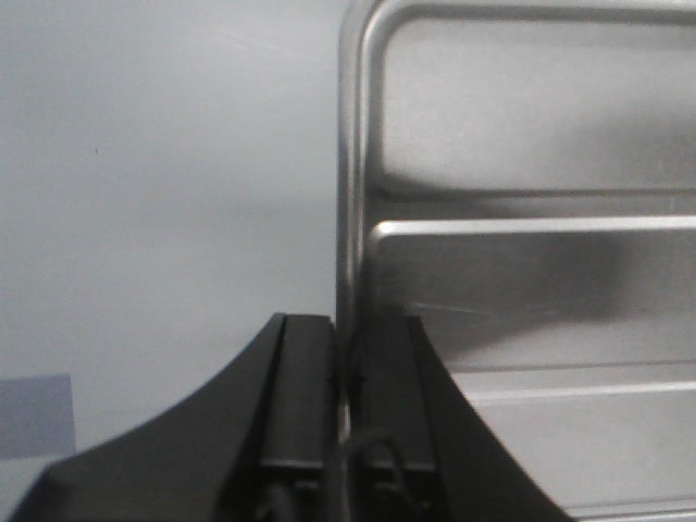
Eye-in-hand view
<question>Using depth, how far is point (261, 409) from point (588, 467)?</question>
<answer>110 millimetres</answer>
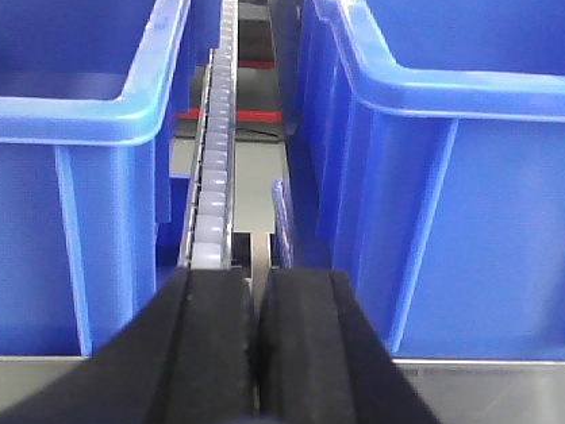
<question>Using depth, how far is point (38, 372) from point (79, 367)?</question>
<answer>302 millimetres</answer>
